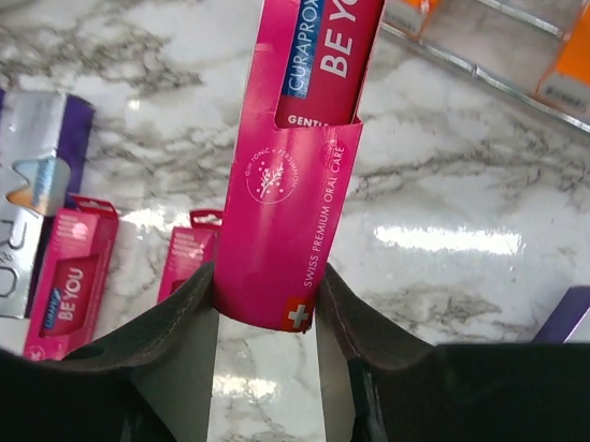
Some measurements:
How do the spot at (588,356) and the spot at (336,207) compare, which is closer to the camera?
The spot at (588,356)
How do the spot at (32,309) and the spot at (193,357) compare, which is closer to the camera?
The spot at (193,357)
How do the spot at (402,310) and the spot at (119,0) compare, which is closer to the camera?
The spot at (402,310)
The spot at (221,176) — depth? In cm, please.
~36.0 cm
